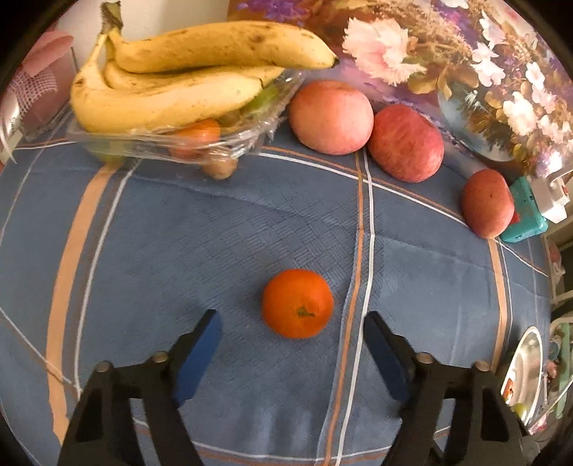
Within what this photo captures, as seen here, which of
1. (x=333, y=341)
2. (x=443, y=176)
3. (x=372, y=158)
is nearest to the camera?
(x=333, y=341)

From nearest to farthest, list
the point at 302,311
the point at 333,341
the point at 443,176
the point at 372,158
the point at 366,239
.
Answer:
the point at 302,311
the point at 333,341
the point at 366,239
the point at 372,158
the point at 443,176

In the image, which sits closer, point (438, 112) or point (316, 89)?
point (316, 89)

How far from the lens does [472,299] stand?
0.157 m

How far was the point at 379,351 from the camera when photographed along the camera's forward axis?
3.35 inches

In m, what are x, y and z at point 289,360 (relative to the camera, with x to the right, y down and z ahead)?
(0.000, 0.065, 0.121)

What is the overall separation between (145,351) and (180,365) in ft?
0.221

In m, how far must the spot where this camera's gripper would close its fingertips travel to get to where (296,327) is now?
0.026

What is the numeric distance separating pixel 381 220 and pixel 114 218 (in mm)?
206

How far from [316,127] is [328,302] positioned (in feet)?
0.408

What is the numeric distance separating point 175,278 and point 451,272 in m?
0.222

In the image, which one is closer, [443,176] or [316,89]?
[316,89]

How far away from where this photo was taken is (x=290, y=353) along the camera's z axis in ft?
0.402

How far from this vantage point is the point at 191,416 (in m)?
0.097

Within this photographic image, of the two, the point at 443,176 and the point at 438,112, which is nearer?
the point at 438,112

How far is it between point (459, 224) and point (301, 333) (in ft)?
0.676

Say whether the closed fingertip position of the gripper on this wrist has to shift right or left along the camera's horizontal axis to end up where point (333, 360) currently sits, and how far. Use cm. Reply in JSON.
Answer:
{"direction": "right", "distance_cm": 2.8}

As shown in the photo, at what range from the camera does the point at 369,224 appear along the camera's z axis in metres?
0.158

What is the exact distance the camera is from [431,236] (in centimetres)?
16.9

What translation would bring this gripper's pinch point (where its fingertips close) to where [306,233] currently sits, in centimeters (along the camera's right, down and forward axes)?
(1.1, -4.7, 1.6)

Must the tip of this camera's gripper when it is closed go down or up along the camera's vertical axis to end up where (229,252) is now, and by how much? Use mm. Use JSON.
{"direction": "up", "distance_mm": 35}

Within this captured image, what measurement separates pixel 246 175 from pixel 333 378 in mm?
152

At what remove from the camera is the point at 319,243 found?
0.146 metres

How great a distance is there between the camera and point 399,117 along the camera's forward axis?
14.2 cm

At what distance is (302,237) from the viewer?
14.5 centimetres

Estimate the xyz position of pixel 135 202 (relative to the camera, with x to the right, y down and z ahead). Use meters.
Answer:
(-0.114, -0.036, 0.130)

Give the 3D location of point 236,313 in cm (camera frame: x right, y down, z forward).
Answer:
(-3.2, 3.6, 12.4)
